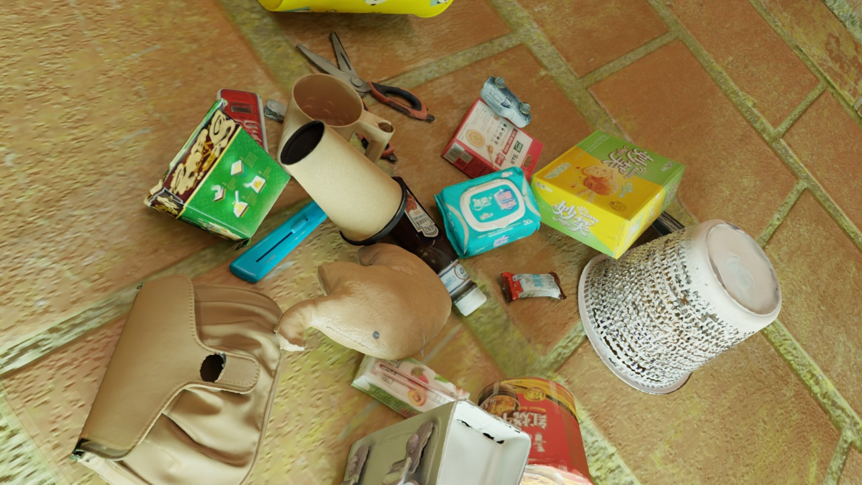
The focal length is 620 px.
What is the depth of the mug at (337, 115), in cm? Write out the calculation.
Edge pixels: (281, 130), (394, 130)
Actual size across the view ≈ 13.5 cm
Size in pixels = 394 - 281 = 113 px
Depth = focal length · actual size / size in pixels = 620 · 13.5 / 113 = 74.1 cm
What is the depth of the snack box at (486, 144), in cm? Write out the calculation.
Edge pixels: (457, 127), (530, 180)
Actual size across the view ≈ 13.4 cm
Size in pixels = √((530 - 457)² + (180 - 127)²) = 90 px
Depth = focal length · actual size / size in pixels = 620 · 13.4 / 90 = 92.3 cm
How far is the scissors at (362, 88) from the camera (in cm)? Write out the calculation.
Edge pixels: (302, 45), (392, 162)
Actual size across the view ≈ 20.7 cm
Size in pixels = √((392 - 302)² + (162 - 45)²) = 148 px
Depth = focal length · actual size / size in pixels = 620 · 20.7 / 148 = 86.7 cm
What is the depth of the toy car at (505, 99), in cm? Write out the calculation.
Edge pixels: (485, 80), (528, 124)
Actual size across the view ≈ 9.1 cm
Size in pixels = √((528 - 485)² + (124 - 80)²) = 62 px
Depth = focal length · actual size / size in pixels = 620 · 9.1 / 62 = 91.0 cm
